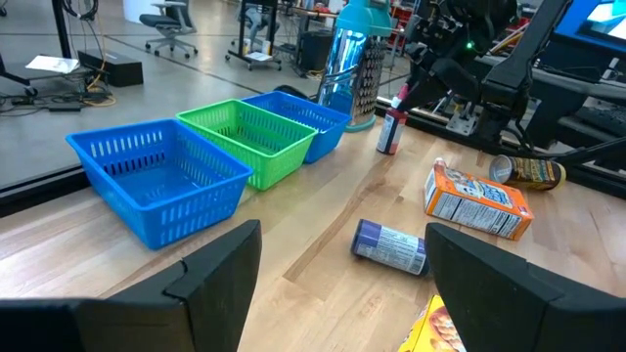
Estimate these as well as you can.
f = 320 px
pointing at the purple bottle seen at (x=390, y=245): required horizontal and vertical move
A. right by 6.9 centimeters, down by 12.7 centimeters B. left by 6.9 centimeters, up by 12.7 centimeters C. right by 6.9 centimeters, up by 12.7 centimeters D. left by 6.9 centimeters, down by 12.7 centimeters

A

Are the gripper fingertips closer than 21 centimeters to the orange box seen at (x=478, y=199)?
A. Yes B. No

B

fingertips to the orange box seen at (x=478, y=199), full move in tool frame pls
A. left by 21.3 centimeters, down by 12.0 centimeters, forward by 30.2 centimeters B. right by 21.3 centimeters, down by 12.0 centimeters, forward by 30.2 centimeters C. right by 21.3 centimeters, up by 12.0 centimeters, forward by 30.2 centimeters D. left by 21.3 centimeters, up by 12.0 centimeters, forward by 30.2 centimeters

B

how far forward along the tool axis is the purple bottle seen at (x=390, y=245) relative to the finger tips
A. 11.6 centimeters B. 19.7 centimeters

B

